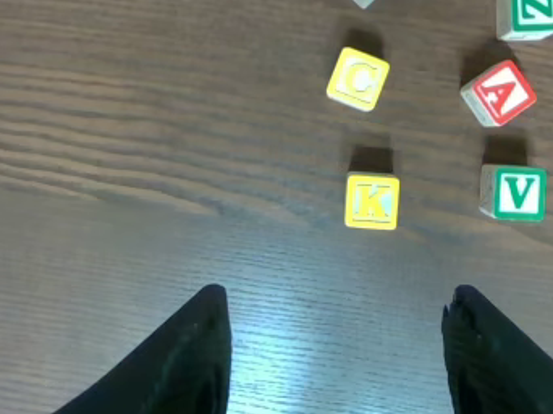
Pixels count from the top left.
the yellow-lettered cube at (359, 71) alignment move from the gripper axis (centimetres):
2 right, 3 down
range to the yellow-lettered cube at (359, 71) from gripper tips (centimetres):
22
